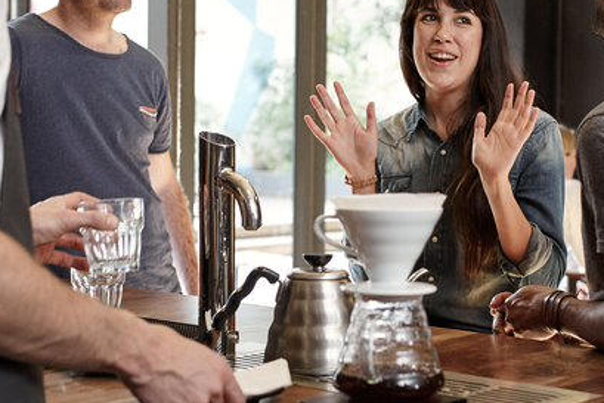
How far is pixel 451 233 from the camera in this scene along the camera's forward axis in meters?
2.52

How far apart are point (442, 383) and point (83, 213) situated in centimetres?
65

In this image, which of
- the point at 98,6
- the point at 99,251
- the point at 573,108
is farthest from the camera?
the point at 573,108

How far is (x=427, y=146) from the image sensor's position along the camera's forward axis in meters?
2.67

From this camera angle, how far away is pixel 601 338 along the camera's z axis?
1704 millimetres

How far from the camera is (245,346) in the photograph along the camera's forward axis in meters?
1.84

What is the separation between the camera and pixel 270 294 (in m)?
4.54

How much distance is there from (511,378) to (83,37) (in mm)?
1797

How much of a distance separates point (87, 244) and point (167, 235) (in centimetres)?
127

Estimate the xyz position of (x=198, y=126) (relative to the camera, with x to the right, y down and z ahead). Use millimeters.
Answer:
(-435, -319, 5087)

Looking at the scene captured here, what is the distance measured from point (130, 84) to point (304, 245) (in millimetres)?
2708

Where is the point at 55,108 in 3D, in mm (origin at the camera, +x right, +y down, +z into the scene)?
(-591, -224, 2912)

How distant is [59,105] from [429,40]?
0.92 m

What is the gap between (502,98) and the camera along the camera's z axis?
2654 millimetres

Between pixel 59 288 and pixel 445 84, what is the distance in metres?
1.66

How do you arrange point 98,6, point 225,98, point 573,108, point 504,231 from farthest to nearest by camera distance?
point 573,108 → point 225,98 → point 98,6 → point 504,231

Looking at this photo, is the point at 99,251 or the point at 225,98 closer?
the point at 99,251

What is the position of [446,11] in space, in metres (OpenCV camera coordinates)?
(0.32, -0.42, 2.62)

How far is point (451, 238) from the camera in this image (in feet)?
8.26

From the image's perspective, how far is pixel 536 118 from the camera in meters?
2.53

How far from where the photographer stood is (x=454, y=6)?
8.60 feet

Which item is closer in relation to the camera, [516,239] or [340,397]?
[340,397]

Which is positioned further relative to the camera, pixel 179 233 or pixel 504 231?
pixel 179 233
